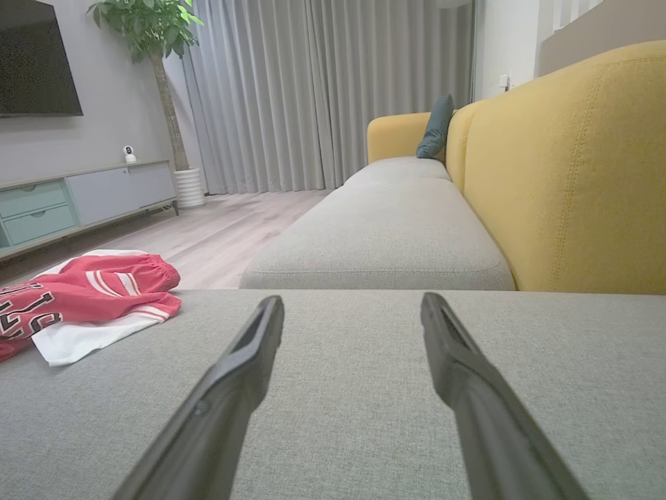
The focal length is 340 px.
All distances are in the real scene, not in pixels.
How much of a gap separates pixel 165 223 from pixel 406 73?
2.673 metres

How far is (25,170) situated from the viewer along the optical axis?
231.1 centimetres

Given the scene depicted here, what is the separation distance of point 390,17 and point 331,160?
1.442m

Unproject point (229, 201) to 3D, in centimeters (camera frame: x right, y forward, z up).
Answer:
(-110.3, 374.7, 50.8)

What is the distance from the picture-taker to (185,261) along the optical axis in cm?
192.2

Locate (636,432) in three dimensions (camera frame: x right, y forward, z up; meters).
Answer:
(0.205, 0.206, -0.122)

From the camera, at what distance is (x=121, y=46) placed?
3100 mm

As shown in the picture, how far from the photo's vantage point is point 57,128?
99.57 inches

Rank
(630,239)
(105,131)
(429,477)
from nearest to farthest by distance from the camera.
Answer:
(429,477) < (630,239) < (105,131)

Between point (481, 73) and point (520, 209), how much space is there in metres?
2.684

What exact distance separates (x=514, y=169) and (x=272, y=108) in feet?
11.721

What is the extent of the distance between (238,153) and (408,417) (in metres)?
4.201

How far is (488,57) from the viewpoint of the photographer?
2.571 meters

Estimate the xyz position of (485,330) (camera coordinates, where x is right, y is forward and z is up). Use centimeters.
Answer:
(15.5, 33.4, -8.1)

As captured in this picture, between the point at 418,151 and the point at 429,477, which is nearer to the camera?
the point at 429,477

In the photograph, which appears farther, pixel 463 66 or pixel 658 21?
pixel 463 66

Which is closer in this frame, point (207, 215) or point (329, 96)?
point (207, 215)

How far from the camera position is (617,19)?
0.883m

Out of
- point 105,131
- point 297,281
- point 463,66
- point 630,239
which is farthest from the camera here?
point 463,66

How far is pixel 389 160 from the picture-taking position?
255.4 centimetres

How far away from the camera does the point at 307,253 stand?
2.379ft

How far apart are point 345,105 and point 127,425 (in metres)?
3.816

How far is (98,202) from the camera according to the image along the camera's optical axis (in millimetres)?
2422
